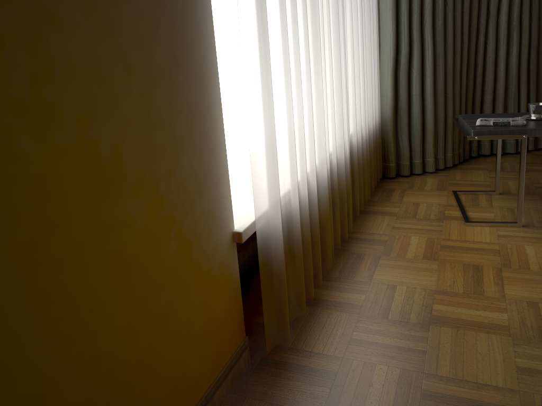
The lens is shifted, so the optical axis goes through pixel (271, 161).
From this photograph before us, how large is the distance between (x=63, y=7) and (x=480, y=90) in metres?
3.46

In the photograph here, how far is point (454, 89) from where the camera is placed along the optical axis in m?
3.48

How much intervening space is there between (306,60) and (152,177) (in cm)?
88

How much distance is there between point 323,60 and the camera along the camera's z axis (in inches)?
78.2

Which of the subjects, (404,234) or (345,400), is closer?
(345,400)

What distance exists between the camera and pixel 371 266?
2151mm

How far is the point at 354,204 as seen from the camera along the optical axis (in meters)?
2.65

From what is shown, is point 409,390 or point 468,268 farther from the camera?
point 468,268

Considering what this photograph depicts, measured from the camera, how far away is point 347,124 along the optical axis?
2316mm

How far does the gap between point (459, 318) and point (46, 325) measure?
144 cm

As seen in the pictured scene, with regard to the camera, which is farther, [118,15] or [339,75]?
[339,75]

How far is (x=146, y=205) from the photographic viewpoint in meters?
1.05

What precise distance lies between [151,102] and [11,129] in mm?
360

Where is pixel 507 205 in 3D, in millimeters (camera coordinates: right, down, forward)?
(1388, 264, 2746)

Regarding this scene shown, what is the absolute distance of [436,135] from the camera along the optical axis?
3459 mm

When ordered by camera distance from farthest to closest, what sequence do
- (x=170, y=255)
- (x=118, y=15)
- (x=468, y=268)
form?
1. (x=468, y=268)
2. (x=170, y=255)
3. (x=118, y=15)

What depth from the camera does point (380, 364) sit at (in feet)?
4.95

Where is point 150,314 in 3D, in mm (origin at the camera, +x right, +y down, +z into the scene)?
(-276, 352, 1068)

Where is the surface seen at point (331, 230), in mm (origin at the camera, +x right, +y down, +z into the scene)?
(278, 324, 2165)

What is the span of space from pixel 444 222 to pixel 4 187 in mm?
2329

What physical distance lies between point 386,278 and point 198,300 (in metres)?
1.05

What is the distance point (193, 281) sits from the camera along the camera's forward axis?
4.06ft

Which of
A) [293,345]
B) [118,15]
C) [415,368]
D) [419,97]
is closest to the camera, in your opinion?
[118,15]
